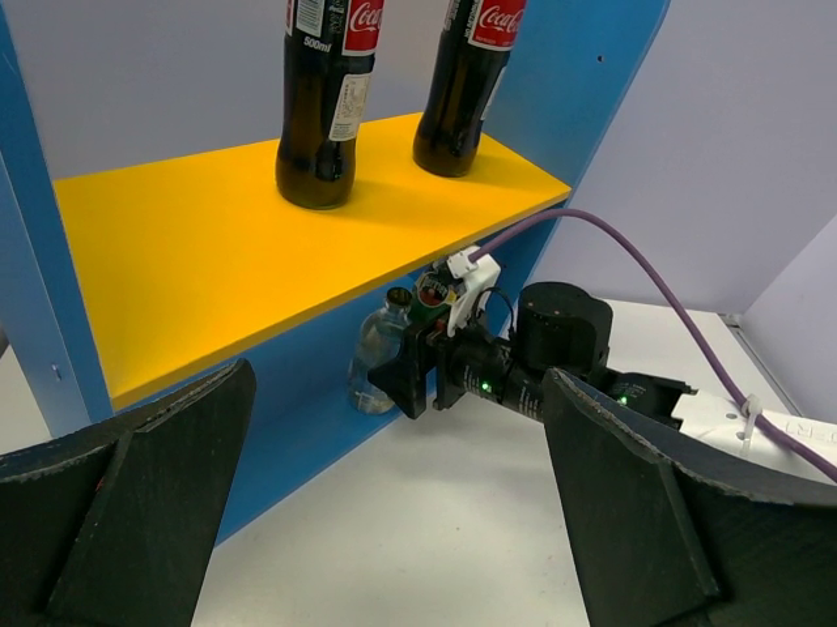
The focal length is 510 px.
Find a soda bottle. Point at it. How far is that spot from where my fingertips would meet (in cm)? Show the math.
Where the fingertips would meet: pixel (396, 377), depth ≈ 14.9 cm
Soda bottle: pixel (480, 26), depth ≈ 41.5 cm
Forward = object depth − fingertip depth = 41.5 − 14.9 = 26.6 cm
Right of the fingertips ≈ 5.8 cm
Down from the fingertips ≈ -25.5 cm
Straight-line distance = √(forward² + right² + down²) = √(26.6² + 5.8² + (-25.5)²) = 37.3 cm
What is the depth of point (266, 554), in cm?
48.2
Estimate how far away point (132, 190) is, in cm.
37.6
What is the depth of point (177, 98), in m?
0.625
